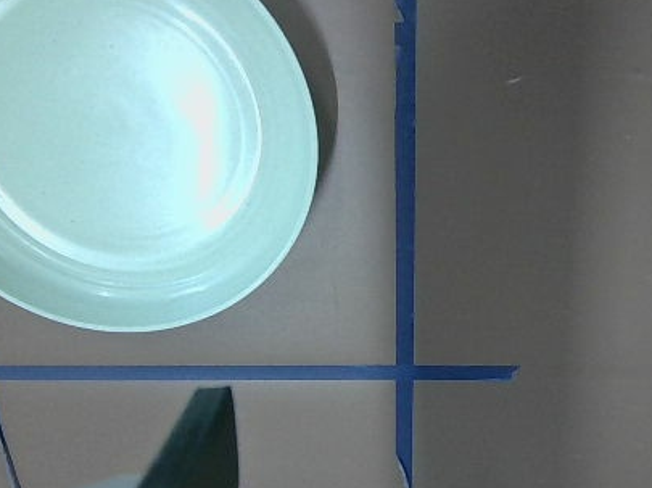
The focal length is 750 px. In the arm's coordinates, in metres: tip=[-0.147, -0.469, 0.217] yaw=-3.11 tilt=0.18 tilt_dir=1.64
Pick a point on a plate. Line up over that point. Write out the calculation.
Plate: at (97, 124)
Going straight down, the gripper lands at: (434, 129)
Offset right in the picture ≈ -0.160 m
Offset up in the picture ≈ 0.008 m
Picture right, in the arm's axes = (cos(yaw), sin(yaw)) = (cos(-3.11), sin(-3.11)) = (-1.000, -0.032)
Picture up, in the arm's axes = (-sin(yaw), cos(yaw)) = (0.032, -1.000)
Move = offset right * picture right + offset up * picture up = -0.160 * (-1.000, -0.032) + 0.008 * (0.032, -1.000) = (0.160, -0.003) m
New position = tip + move = (-0.147, -0.469) + (0.160, -0.003) = (0.013, -0.472) m
Distance to move = sqrt(0.160^2 + (-0.003)^2) = 0.160 m
Lined up before moving (within 0.02 m)? 0.160 >= 0.02, so no
